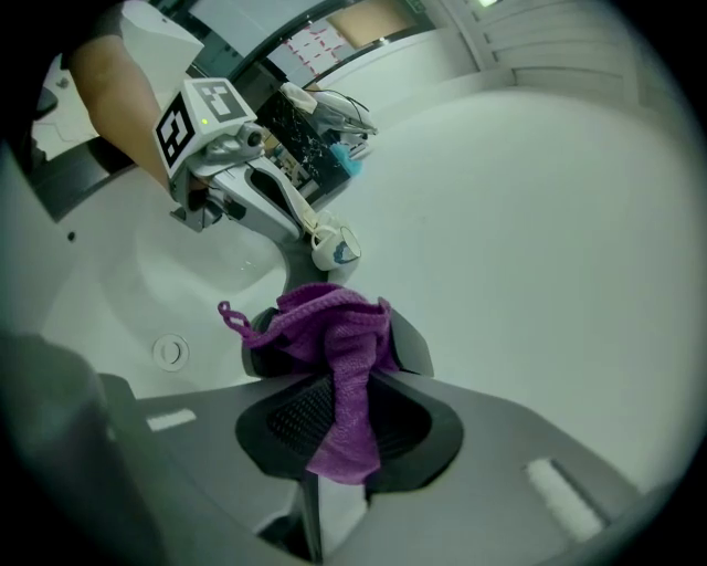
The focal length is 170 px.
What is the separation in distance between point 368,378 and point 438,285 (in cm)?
18.9

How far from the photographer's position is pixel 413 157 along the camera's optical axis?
0.547 metres

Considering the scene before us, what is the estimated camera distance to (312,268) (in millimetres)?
359

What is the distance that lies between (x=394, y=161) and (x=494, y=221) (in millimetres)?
569

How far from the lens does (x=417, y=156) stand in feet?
1.766

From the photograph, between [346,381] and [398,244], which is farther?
[398,244]

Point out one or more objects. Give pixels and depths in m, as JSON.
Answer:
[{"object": "purple woven cloth", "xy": [322, 324], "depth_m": 0.093}]

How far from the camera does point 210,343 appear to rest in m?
0.221

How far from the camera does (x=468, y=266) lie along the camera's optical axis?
0.217 meters

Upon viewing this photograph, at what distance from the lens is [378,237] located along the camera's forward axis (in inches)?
14.83

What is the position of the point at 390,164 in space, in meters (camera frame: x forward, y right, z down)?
(0.626, 0.155, -0.510)

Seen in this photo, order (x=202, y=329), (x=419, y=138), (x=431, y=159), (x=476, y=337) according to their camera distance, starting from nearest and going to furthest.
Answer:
(x=476, y=337)
(x=202, y=329)
(x=431, y=159)
(x=419, y=138)

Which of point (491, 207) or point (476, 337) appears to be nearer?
point (476, 337)

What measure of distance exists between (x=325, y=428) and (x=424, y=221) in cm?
36.0

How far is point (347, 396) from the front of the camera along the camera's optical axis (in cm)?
8.5

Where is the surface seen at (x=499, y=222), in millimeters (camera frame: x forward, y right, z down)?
(219, 244, -100)

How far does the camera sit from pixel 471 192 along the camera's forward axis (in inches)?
11.34

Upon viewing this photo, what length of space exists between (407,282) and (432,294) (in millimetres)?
50
